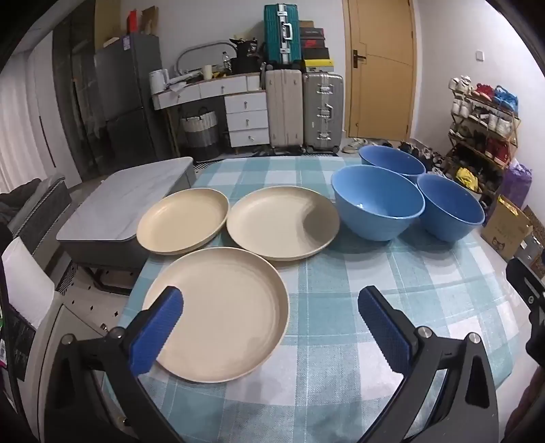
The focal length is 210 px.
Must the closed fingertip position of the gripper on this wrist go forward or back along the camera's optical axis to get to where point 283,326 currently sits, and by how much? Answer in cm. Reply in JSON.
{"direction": "forward", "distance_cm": 8.7}

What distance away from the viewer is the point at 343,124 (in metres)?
2.072

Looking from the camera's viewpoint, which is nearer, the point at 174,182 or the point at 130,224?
the point at 130,224

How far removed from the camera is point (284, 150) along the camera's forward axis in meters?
1.798

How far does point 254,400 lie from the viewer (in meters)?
0.169

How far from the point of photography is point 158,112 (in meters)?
1.595

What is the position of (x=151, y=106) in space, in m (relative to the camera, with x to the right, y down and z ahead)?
(-1.116, -1.129, 1.483)

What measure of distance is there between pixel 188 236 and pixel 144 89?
186.7 cm

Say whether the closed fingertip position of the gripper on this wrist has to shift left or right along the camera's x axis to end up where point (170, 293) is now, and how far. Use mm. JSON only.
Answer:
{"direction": "left", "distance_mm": 51}

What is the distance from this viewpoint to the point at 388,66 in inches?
60.96

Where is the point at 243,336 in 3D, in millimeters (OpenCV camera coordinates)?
(-33, 132, 226)

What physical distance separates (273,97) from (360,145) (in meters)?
0.927

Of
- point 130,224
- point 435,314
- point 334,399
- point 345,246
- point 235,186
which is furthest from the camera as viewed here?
point 130,224

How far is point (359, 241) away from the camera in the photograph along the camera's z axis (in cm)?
34.2

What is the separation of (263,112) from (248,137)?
266 millimetres

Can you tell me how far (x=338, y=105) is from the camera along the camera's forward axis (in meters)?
1.500

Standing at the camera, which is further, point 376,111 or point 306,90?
point 376,111

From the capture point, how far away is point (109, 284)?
785 millimetres

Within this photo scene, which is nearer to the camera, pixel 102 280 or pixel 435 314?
pixel 435 314

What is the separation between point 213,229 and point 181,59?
7.121ft

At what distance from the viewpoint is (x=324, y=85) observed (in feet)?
4.534

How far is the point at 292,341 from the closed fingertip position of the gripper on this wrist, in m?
0.142

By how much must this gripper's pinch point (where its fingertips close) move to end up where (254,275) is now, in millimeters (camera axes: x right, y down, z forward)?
(-22, 33, 159)

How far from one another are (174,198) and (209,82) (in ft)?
4.827

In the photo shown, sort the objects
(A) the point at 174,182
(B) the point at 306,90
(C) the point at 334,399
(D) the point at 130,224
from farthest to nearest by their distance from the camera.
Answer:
(B) the point at 306,90 → (A) the point at 174,182 → (D) the point at 130,224 → (C) the point at 334,399

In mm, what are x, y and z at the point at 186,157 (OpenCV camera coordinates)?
(-420, -346, 950)

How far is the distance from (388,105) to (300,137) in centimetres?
131.1
